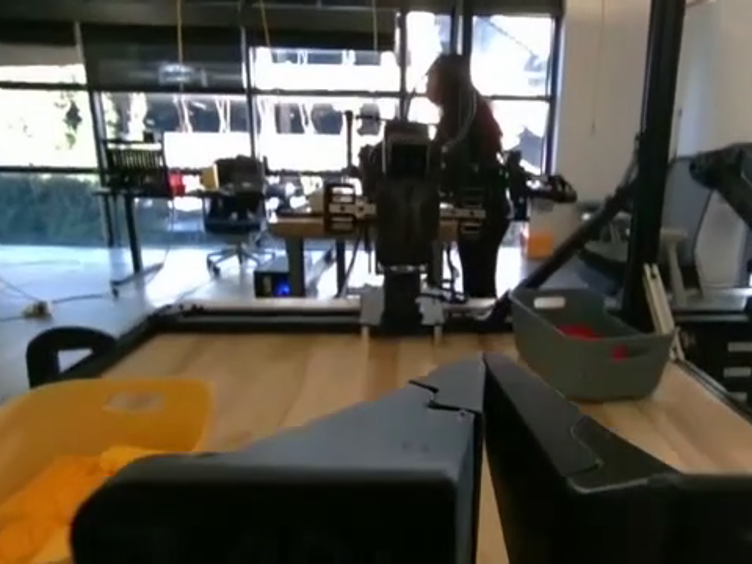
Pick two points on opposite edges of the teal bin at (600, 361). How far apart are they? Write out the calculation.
Physical size ~ 18.1 cm
Edges: (517, 346), (669, 346)
Size in the image = 669 - 517 = 152 px
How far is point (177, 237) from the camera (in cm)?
425.2
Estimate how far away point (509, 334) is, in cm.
76.4
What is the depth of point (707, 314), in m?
0.817
